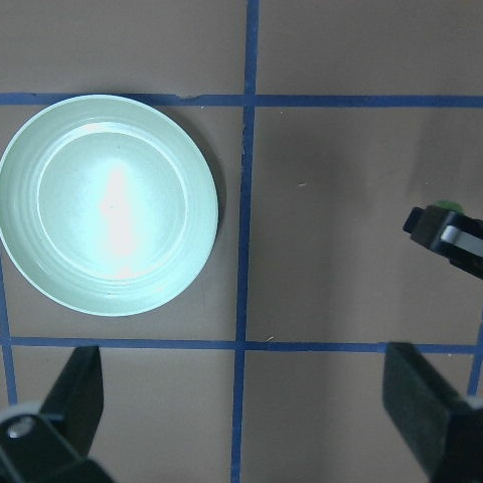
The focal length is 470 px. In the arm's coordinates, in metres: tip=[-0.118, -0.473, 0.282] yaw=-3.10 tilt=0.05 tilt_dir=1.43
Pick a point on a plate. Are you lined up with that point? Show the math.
Plate: at (107, 203)
Where the gripper would land: (230, 203)
Gap right in the picture ≈ -0.113 m
Gap up in the picture ≈ 0.003 m
Picture right, in the arm's axes = (cos(yaw), sin(yaw)) = (cos(-3.10), sin(-3.10)) = (-0.999, -0.042)
Picture up, in the arm's axes = (-sin(yaw), cos(yaw)) = (0.042, -0.999)
Move = gap right × picture right + gap up × picture up = -0.113 × (-0.999, -0.042) + 0.003 × (0.042, -0.999) = (0.113, 0.002) m
Target = tip + move = (-0.118, -0.473) + (0.113, 0.002) = (-0.005, -0.471) m
Length of the move = √(0.113² + 0.002²) = 0.113 m
Lined up (within 0.02 m)? 0.113 ≥ 0.02, so no
